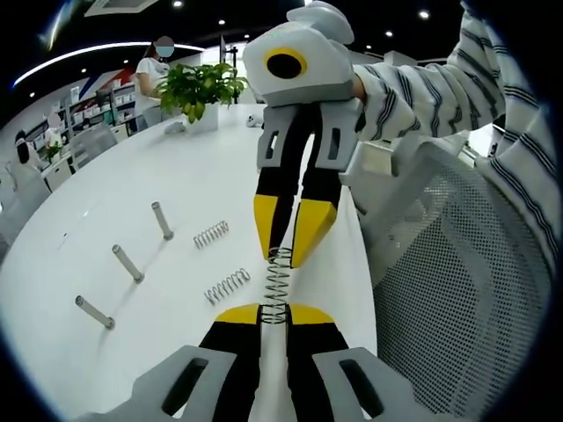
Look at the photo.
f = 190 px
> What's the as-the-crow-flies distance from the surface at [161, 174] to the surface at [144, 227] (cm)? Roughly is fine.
20 centimetres.
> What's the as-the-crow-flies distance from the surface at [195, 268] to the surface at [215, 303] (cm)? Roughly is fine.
5 centimetres.
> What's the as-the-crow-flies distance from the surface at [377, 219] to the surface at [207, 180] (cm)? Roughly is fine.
33 centimetres.
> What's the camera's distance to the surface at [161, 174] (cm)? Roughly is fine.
39 centimetres.
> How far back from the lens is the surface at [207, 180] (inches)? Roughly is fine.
14 inches.
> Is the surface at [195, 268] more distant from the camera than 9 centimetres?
Yes.
